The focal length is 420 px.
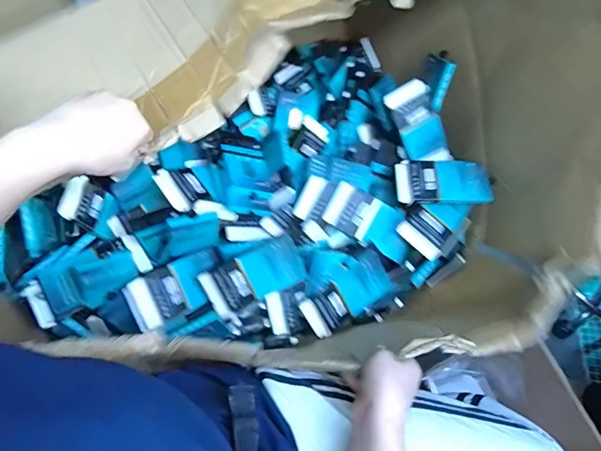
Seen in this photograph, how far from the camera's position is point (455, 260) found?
0.681 metres

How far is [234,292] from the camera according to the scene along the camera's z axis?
0.632 m

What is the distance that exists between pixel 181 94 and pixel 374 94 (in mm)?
391

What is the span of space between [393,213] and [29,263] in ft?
2.032

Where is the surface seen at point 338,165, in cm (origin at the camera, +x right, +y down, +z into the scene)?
(6.6, -10.5, 72.5)

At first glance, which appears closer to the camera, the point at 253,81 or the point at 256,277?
the point at 253,81

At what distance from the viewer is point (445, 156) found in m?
0.740

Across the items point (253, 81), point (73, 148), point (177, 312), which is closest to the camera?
point (73, 148)

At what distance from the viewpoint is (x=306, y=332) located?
0.682m

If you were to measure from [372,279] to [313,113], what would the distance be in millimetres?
352

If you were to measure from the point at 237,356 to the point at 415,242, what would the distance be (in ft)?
1.262

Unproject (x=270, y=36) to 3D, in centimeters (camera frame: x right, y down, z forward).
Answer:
(-3.0, -18.9, 41.7)

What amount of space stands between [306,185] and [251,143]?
144mm

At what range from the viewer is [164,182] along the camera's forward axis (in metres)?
0.665

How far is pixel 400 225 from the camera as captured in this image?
696 millimetres

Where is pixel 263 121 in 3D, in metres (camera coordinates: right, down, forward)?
(-0.071, -0.200, 0.796)

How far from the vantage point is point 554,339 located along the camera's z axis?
39.21 inches

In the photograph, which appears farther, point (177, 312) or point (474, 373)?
point (474, 373)

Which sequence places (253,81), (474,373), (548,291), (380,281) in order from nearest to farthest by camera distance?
(253,81)
(548,291)
(380,281)
(474,373)

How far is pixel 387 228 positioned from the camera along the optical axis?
707 millimetres

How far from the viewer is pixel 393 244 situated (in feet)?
2.319

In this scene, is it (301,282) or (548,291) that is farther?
(301,282)

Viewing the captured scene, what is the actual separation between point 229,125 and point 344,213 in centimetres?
28.8
